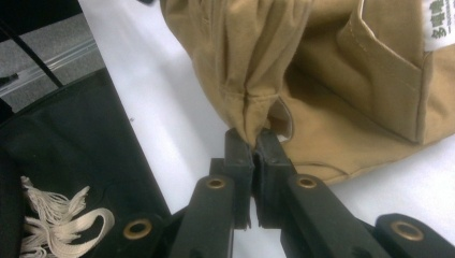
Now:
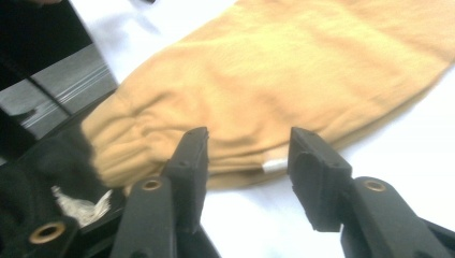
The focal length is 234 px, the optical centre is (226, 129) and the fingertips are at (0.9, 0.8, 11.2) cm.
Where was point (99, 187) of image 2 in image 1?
[75, 181]
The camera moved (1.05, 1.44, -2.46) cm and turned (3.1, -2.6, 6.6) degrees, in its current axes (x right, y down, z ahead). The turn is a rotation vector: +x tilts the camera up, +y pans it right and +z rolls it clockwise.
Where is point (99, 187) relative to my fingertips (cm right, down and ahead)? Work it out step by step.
In image 1: (75, 181)
Lens distortion: small
Without the rotation = (75, 181) rotated by (-3.1, 2.6, -6.6) degrees = (95, 209)
Parallax in y = 209 − 187 = 22 px
Pixels from centre = 209 − 129 = 80 px
Depth = (focal length × move down − pixels from centre × move ahead) / parallax = (234 × 1.44 − 80 × (-2.46)) / 22 = (336.96 − (-196.8)) / 22 = 533.76 / 22 = 24.3 cm
Right of the camera ≈ -13.4 cm
Down from the camera ≈ 6.1 cm
Offset = (right, down, depth) − fingertips = (-13.4, 6.1, 24.3) − (0.9, 0.8, 11.2) = (-14.3, 5.3, 13.1) cm
Would the fingertips close on that exact spot? no
